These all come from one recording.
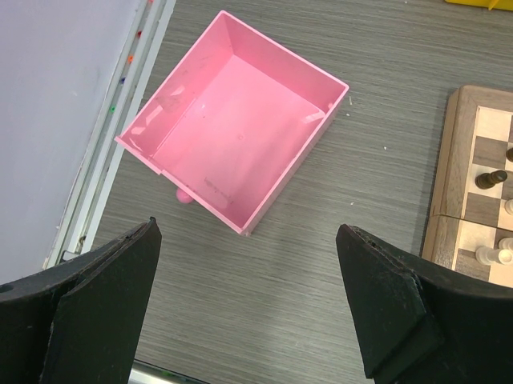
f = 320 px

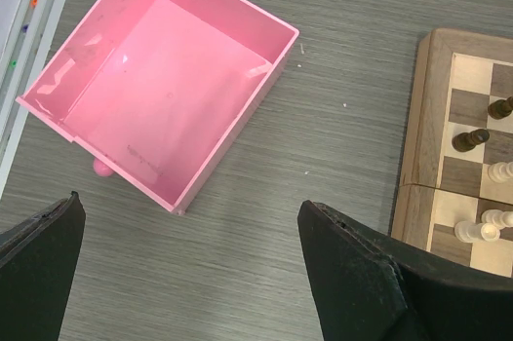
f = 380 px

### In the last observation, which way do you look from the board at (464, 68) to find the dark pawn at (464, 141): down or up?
down

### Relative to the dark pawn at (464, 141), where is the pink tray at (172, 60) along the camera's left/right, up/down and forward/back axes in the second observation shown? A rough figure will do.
left 24 centimetres, then up 8 centimetres, then forward 6 centimetres

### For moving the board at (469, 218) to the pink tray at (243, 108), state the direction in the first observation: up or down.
up

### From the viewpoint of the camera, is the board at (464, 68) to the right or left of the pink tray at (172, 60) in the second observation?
right

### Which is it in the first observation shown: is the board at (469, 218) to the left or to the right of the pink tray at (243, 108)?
right

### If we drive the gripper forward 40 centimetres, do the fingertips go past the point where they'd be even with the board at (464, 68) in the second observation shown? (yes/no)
yes

